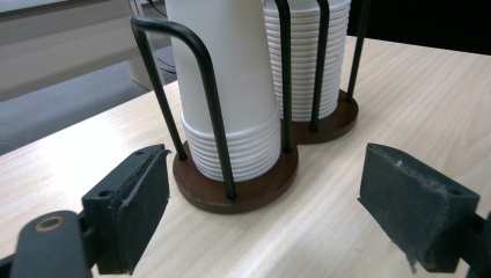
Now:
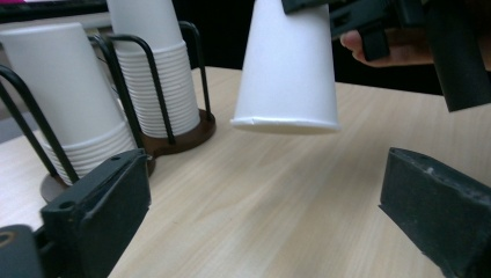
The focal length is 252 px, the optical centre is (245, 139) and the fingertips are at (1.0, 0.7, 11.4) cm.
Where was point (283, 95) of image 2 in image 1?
out of view
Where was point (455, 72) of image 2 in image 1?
out of view
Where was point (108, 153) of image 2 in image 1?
[263, 145]
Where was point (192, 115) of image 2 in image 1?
[336, 95]
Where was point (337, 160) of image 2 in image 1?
out of view
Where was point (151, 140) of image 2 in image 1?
[293, 125]
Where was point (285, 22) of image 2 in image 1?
out of view
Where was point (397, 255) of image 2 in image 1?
out of view
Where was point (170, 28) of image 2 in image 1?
out of view
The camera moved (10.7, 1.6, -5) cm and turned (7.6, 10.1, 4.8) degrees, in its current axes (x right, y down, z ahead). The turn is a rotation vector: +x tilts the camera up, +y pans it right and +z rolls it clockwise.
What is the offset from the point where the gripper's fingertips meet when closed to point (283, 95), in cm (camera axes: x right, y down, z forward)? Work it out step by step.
Match in image 1: out of view, so can't triangulate
Estimated depth ≈ 14.9 cm
Right of the camera = (x − centre x) × depth ÷ focal length = (283 − 245) × 14.9 ÷ 252 = 2.2 cm
Down from the camera = (y − centre y) × depth ÷ focal length = (95 − 139) × 14.9 ÷ 252 = -2.6 cm
Offset = (right, down, depth) − fingertips = (2.2, -2.6, 14.9) − (1.0, 0.7, 11.4) = (1.2, -3.3, 3.5) cm
Would the fingertips close on that exact spot? no
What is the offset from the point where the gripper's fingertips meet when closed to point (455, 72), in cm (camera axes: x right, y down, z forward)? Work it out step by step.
Match in image 1: out of view, so can't triangulate
Estimated depth ≈ 16.4 cm
Right of the camera = (x − centre x) × depth ÷ focal length = (455 − 245) × 16.4 ÷ 252 = 13.7 cm
Down from the camera = (y − centre y) × depth ÷ focal length = (72 − 139) × 16.4 ÷ 252 = -4.4 cm
Offset = (right, down, depth) − fingertips = (13.7, -4.4, 16.4) − (1.0, 0.7, 11.4) = (12.7, -5.1, 5.0) cm
Would the fingertips close on that exact spot? no
